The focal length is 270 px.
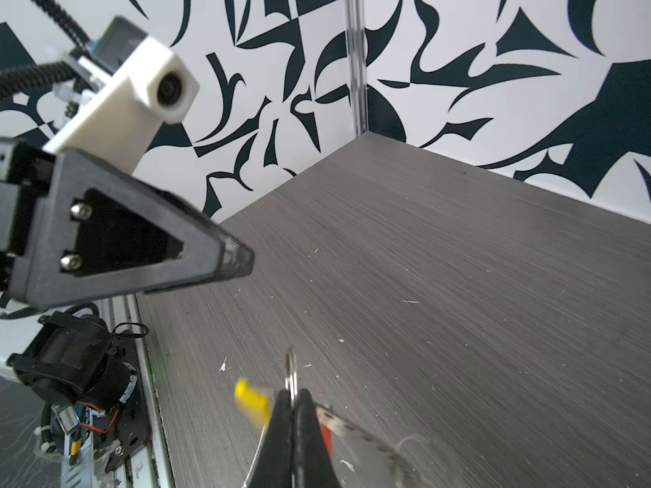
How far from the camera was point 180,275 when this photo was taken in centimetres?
11.6

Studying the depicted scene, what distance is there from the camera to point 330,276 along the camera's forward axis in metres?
0.47

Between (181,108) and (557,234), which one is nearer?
(181,108)

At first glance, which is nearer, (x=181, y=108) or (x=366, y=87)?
(x=181, y=108)

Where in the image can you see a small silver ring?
[291, 371]

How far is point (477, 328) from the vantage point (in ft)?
1.25

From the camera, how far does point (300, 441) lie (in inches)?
2.75

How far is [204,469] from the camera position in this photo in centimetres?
30.6

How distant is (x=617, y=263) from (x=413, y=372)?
31.7cm

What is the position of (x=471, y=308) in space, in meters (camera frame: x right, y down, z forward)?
(0.197, 0.083, 0.402)

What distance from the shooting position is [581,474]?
11.00 inches

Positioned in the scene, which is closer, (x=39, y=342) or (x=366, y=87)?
(x=39, y=342)

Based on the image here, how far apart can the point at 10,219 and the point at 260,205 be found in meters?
0.56

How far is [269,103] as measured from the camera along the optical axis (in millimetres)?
654

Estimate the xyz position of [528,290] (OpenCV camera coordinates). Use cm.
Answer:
(27.2, 6.0, 41.0)

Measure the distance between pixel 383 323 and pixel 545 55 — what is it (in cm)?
47.0

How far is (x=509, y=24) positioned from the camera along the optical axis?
492 millimetres

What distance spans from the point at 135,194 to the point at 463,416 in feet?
1.21
